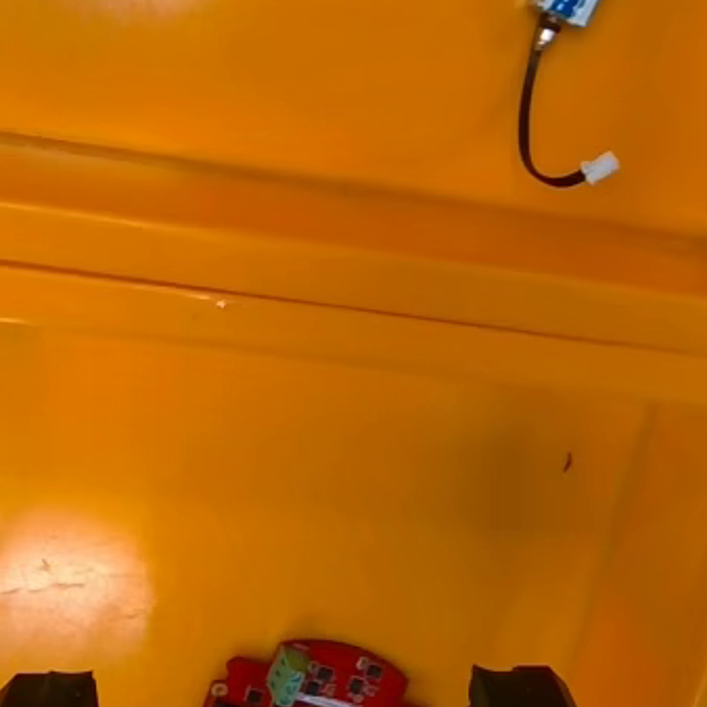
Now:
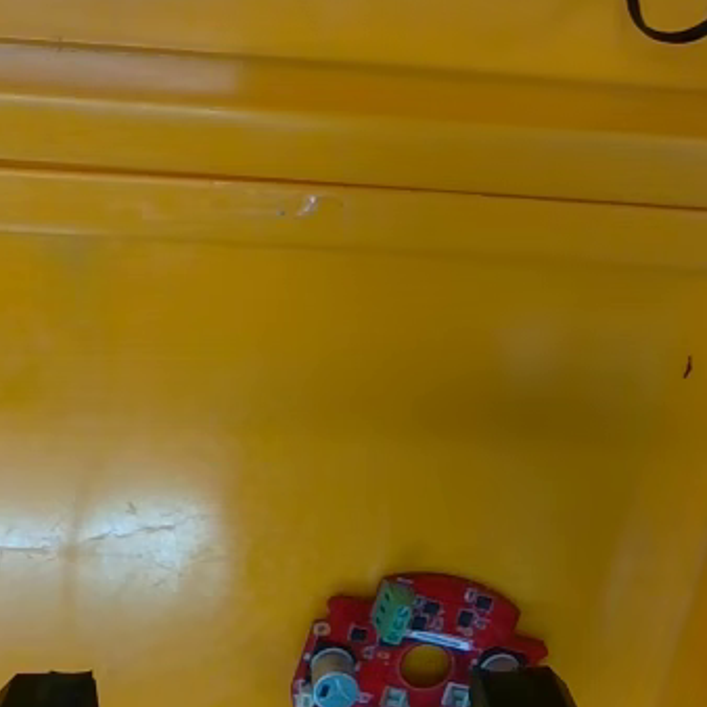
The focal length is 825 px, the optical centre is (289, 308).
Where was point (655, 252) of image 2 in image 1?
[521, 371]
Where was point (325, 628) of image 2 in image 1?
[222, 689]
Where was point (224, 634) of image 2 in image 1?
[126, 691]
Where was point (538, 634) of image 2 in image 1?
[424, 703]
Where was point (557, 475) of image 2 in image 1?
[446, 555]
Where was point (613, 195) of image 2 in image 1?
[486, 320]
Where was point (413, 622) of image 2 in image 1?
[306, 687]
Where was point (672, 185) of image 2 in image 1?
[537, 315]
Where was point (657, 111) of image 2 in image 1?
[537, 242]
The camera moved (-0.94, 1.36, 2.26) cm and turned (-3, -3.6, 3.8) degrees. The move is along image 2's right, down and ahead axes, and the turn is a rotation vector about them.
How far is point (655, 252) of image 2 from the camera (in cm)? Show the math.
Match in image 1: (521, 371)
Lens distortion: small
Corrected for the turn = (521, 371) rotated by (3, 3.6, -3.8) degrees = (580, 311)
Disparity in x = 580 - 655 = -75 px
Pixels from centre = 580 - 289 = 291 px
Depth = (focal length * move right - pixels from centre * move ahead) / disparity = (825 * (-0.94) - 291 * 2.26) / (-75) = (-775.5 - 657.66) / (-75) = -1433.16 / (-75) = 19.1 cm
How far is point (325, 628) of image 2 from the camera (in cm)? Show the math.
Match in image 1: (222, 689)
Lens distortion: small
Corrected for the turn = (222, 689) rotated by (3, 3.6, -3.8) degrees = (298, 639)
Disparity in x = 298 - 325 = -27 px
Pixels from centre = 298 - 289 = 9 px
Depth = (focal length * move right - pixels from centre * move ahead) / disparity = (825 * (-0.94) - 9 * 2.26) / (-27) = (-775.5 - 20.34) / (-27) = -795.84 / (-27) = 29.5 cm
